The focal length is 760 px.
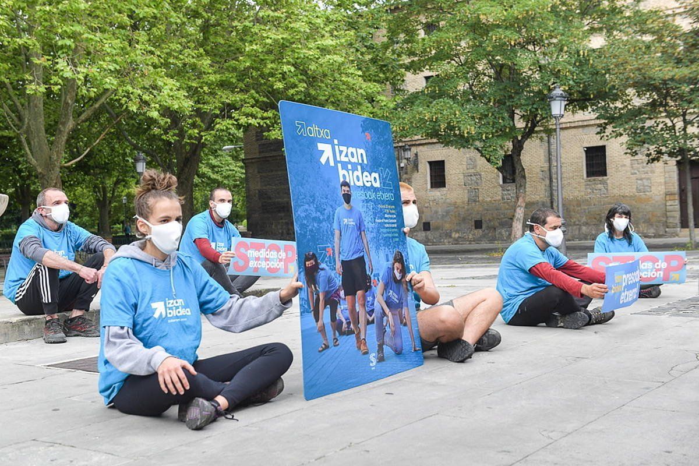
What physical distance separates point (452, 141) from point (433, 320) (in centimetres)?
2109

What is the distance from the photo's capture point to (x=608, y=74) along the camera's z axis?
82.1ft

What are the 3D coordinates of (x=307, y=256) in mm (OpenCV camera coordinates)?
(-259, 147, 4746)

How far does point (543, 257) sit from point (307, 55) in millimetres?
16822

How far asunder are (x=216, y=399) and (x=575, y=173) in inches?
1287

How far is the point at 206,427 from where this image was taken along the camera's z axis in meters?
4.25

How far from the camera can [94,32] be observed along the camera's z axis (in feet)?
58.3

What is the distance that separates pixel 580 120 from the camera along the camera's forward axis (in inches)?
1355

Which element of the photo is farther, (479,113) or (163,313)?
(479,113)

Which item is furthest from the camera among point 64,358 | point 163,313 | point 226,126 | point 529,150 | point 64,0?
point 529,150

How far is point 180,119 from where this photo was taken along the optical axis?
25828mm

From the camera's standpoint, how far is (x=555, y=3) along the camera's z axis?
2588cm

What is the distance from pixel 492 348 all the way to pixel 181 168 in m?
21.5

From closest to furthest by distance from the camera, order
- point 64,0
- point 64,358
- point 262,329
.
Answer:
point 64,358 < point 262,329 < point 64,0

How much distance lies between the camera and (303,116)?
4984 millimetres

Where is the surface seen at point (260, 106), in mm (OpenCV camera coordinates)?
(-3105, -4379, 26531)

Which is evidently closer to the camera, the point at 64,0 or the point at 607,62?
the point at 64,0

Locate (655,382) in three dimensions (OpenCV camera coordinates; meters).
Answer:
(2.09, 1.02, 5.23)

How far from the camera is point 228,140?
30.4 metres

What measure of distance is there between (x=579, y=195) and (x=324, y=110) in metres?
31.5

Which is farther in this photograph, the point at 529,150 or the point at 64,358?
the point at 529,150

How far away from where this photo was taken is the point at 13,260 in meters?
8.10

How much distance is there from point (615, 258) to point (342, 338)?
213 inches
